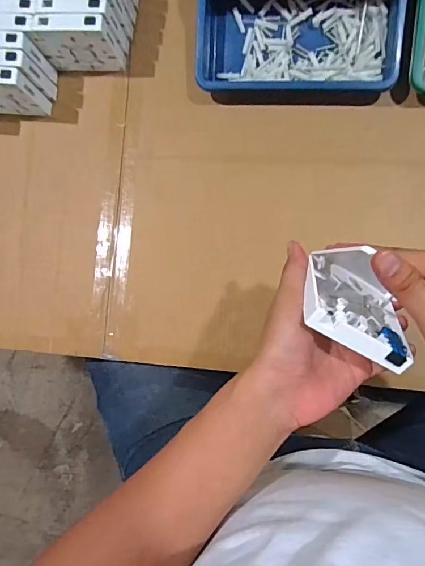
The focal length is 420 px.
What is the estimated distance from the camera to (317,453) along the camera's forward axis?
434 mm

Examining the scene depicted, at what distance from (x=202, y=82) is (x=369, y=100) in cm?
20.6

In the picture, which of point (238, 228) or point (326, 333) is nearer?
point (326, 333)

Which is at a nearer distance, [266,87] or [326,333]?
[326,333]

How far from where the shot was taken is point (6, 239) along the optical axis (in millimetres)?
584

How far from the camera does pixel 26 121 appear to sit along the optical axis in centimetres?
58.6

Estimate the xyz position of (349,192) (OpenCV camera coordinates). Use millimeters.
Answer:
(190, -126, 582)

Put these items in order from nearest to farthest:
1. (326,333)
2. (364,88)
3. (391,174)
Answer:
(326,333) → (364,88) → (391,174)

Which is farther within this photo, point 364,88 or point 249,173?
point 249,173

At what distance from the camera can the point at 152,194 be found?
0.561m

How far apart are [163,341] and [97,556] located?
0.261 meters

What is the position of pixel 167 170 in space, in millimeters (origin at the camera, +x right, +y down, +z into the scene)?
(-60, -150, 561)

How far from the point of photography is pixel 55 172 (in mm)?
575

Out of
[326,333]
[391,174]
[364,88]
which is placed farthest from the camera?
[391,174]

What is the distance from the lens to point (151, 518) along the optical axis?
316 millimetres

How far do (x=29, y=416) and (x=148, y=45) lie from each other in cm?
118.4

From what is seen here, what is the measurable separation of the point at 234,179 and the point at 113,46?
0.736ft

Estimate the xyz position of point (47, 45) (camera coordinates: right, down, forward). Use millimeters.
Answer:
(-206, -298, 527)

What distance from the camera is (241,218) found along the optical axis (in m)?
0.588

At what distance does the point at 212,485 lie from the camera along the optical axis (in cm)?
31.5

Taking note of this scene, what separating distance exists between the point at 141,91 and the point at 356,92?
10.88 inches

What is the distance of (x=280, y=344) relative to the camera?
30.9 cm
